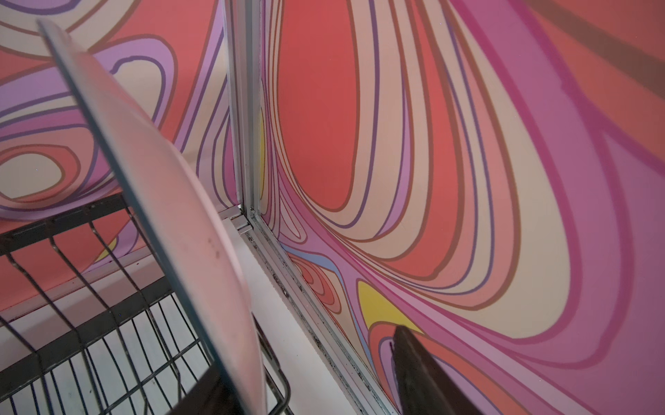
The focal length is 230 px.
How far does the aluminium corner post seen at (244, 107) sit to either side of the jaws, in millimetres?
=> 127 millimetres left, approximately.
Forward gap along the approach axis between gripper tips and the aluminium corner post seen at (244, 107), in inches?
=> Still 12.8 inches.
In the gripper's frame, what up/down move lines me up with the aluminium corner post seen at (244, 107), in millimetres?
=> It's 56 millimetres up.
